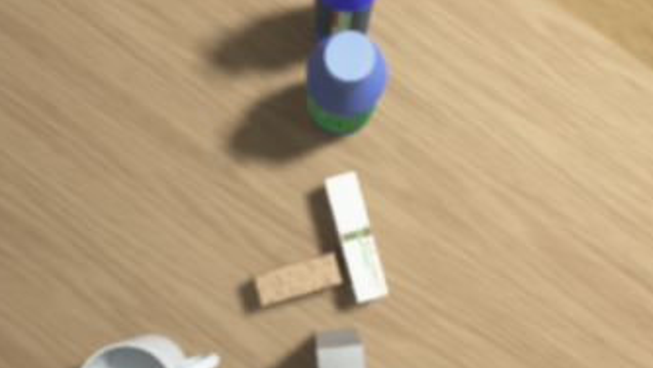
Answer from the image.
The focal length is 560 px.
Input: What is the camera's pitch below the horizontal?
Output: approximately 84°
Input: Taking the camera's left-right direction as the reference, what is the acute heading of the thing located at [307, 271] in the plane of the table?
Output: approximately 16°
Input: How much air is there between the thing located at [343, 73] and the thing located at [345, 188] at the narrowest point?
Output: approximately 33 mm
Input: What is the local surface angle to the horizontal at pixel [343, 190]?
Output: approximately 0°
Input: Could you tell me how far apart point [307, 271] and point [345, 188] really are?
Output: approximately 69 mm
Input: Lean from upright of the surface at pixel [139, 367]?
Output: approximately 90°
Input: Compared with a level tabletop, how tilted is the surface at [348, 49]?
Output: approximately 0°
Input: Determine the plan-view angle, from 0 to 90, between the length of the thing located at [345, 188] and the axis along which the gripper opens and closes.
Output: approximately 74°
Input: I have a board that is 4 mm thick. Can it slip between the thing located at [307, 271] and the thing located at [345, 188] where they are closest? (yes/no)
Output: yes
